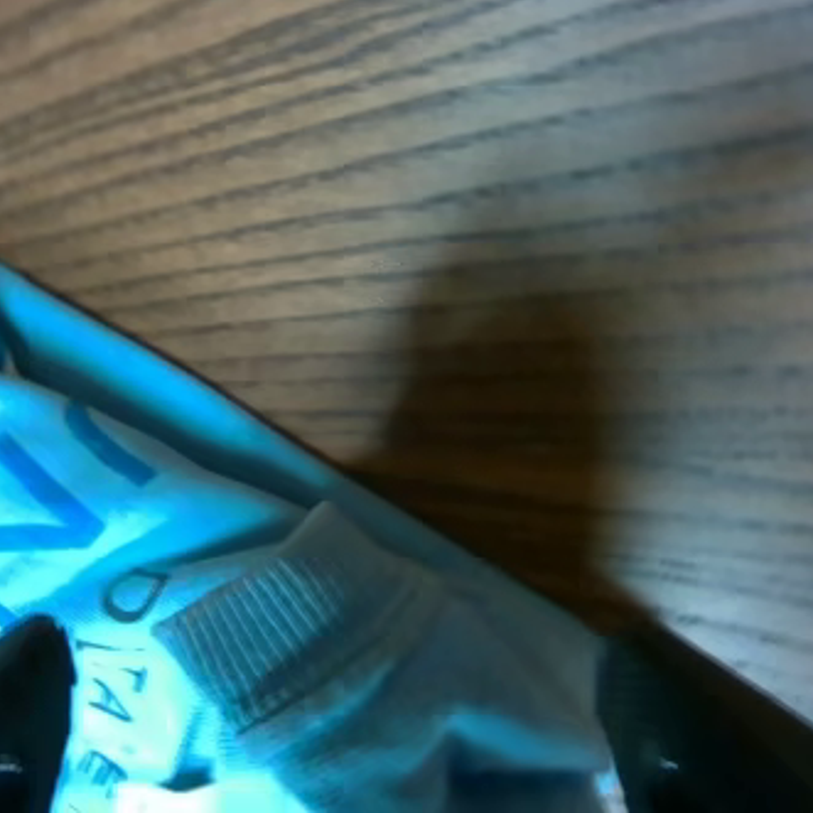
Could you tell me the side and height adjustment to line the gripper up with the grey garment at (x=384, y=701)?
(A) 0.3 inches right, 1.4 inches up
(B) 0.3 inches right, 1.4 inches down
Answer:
B
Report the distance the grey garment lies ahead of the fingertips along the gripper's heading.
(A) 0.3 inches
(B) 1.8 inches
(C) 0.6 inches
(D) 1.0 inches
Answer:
D
